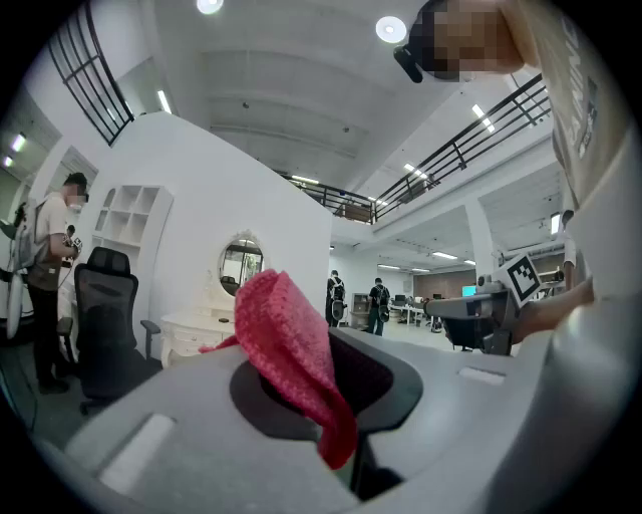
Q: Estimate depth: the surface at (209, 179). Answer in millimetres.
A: ~1476 millimetres
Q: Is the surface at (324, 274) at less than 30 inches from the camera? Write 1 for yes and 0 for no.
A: 0
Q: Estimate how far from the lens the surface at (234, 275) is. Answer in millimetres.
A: ~1426 millimetres
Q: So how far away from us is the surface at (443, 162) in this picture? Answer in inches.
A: ~103.7 inches
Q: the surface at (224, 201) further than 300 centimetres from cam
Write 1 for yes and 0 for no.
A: 0
